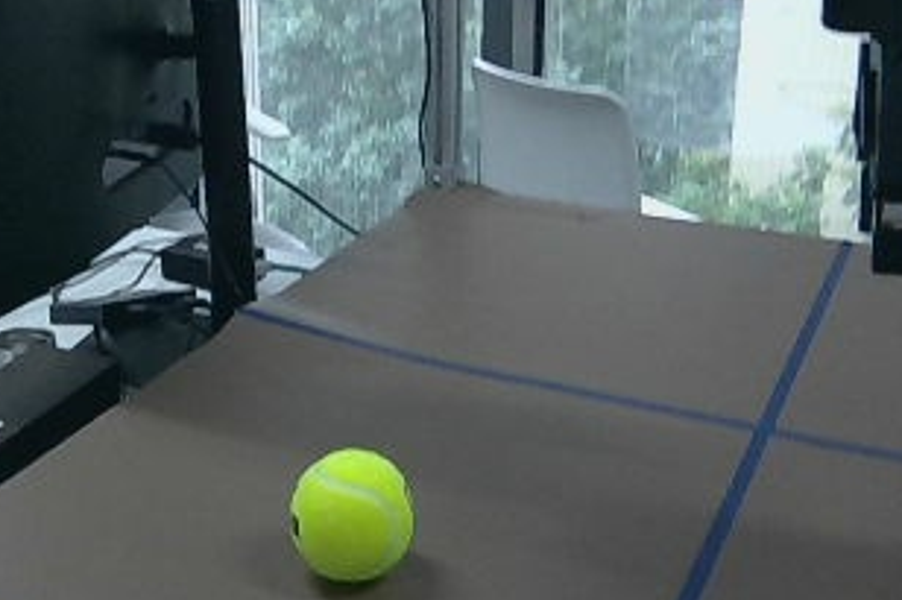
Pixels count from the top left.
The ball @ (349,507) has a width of 6.3 centimetres.
